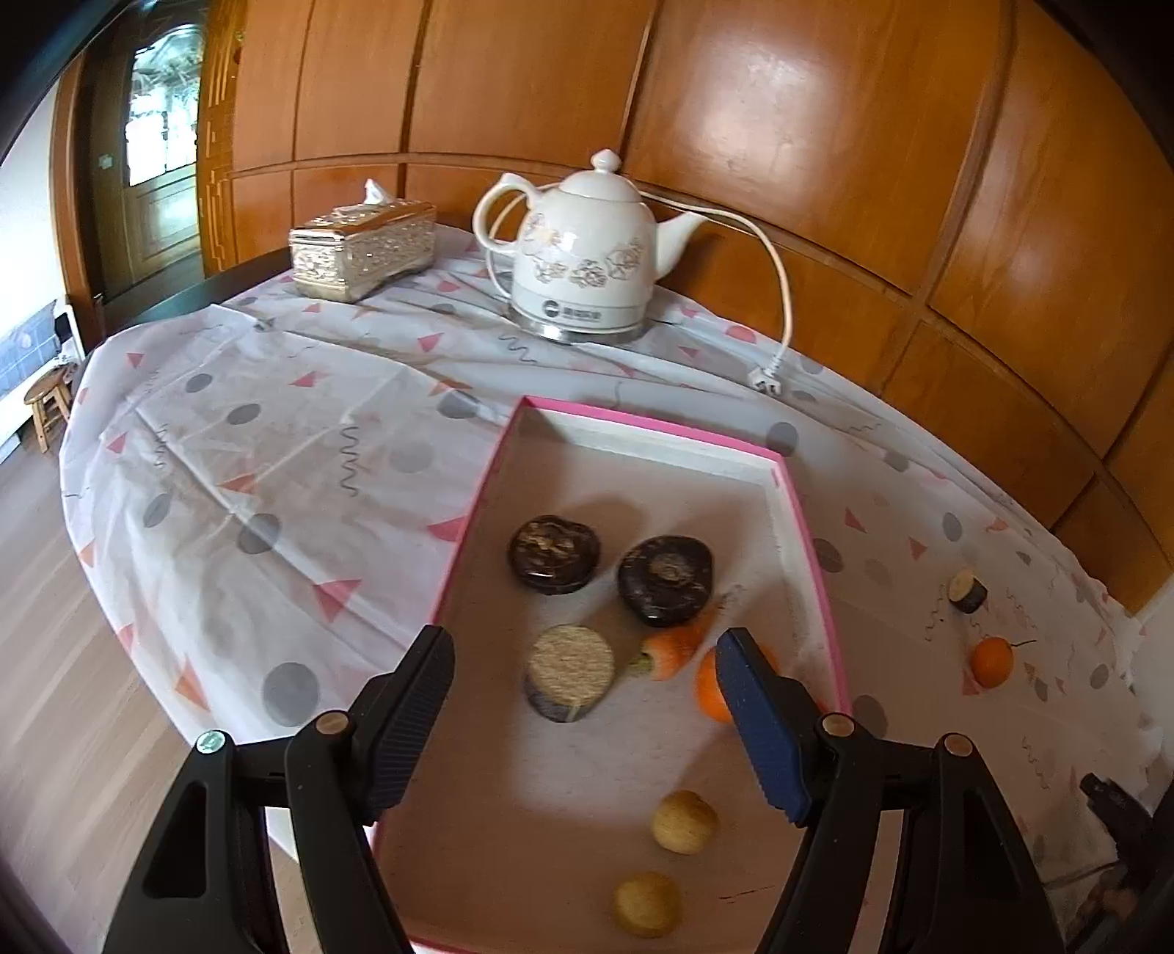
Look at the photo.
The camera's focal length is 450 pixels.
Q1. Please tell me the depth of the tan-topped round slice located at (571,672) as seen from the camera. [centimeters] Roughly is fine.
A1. Its depth is about 16 cm.

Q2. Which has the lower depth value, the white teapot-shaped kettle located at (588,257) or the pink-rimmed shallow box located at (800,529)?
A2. The pink-rimmed shallow box is nearer.

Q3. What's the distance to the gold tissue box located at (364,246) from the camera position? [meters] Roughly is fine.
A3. The gold tissue box located at (364,246) sits about 0.40 m away.

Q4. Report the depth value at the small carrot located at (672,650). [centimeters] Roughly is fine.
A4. It's about 18 cm away.

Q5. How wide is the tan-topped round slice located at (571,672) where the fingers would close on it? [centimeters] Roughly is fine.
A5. Close to 3 cm.

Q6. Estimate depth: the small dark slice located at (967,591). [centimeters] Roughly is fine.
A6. Maybe 26 cm.

